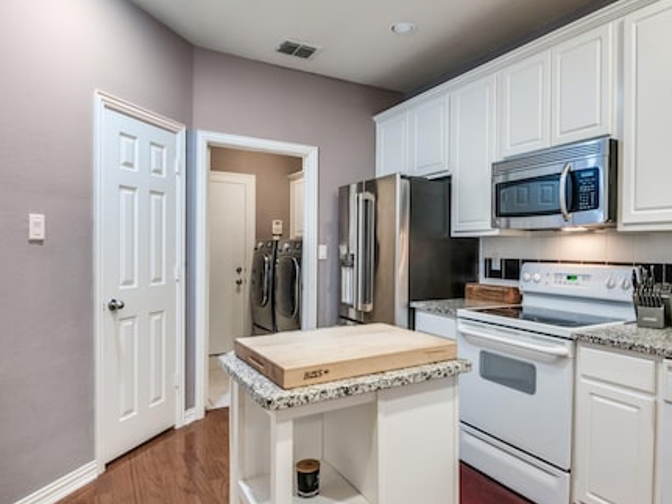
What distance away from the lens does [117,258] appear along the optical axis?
276 cm

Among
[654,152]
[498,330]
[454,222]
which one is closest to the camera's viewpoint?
[654,152]

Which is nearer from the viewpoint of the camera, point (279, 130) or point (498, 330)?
point (498, 330)

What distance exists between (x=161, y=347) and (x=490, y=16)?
296 cm

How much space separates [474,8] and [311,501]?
2.75 meters

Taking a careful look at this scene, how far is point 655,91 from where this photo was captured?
198 centimetres

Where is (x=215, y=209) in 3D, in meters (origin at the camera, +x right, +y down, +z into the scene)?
(-1.30, -0.46, 5.24)

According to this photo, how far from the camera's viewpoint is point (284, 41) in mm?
3290

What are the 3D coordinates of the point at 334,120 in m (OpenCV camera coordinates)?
(0.00, -1.10, 3.94)

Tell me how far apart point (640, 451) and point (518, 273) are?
1.47 meters

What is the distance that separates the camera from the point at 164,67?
3122 millimetres

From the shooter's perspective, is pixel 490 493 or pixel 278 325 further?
pixel 278 325

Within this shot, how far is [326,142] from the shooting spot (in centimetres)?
390

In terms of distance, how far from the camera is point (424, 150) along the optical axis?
343cm

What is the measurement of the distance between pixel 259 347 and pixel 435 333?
175cm

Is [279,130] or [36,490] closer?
[36,490]

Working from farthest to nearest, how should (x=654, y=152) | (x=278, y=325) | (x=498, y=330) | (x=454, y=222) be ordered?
1. (x=278, y=325)
2. (x=454, y=222)
3. (x=498, y=330)
4. (x=654, y=152)

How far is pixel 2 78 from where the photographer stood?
7.07ft

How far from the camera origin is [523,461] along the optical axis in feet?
7.21

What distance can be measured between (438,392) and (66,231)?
6.74 ft

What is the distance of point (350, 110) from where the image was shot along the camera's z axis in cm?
401

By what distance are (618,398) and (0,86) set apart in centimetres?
293

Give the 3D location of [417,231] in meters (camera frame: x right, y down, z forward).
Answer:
(0.56, -0.14, 3.13)
